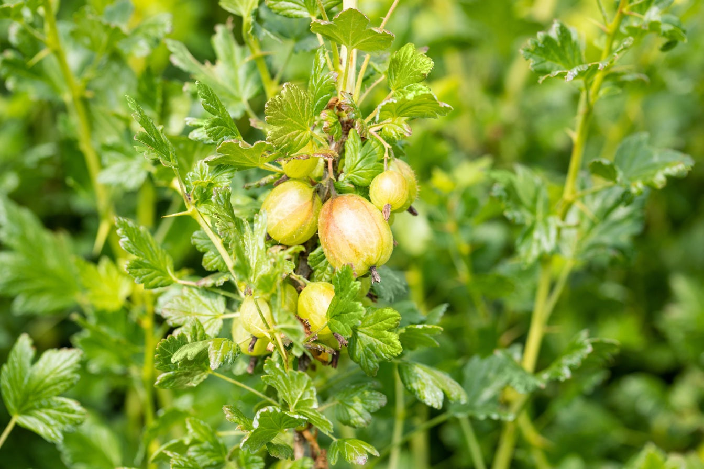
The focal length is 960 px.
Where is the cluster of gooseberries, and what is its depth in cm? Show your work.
Position in the image: (336, 235)
Edges: (251, 368), (393, 159)
Size in pixels = √((393 - 251)² + (368 - 159)²) = 253 px
Real size ≈ 6.0 cm
Depth = focal length · real size / size in pixels = 960 · 6.0 / 253 = 22.8 cm
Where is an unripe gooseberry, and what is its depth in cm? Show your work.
Position in the image: (354, 234)
Edges: (328, 200), (377, 280)
Size in pixels = √((377 - 328)² + (280 - 200)²) = 94 px
Real size ≈ 2.2 cm
Depth = focal length · real size / size in pixels = 960 · 2.2 / 94 = 22.5 cm
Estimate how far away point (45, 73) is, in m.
0.325
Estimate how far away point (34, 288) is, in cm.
33.3
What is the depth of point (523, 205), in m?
0.297
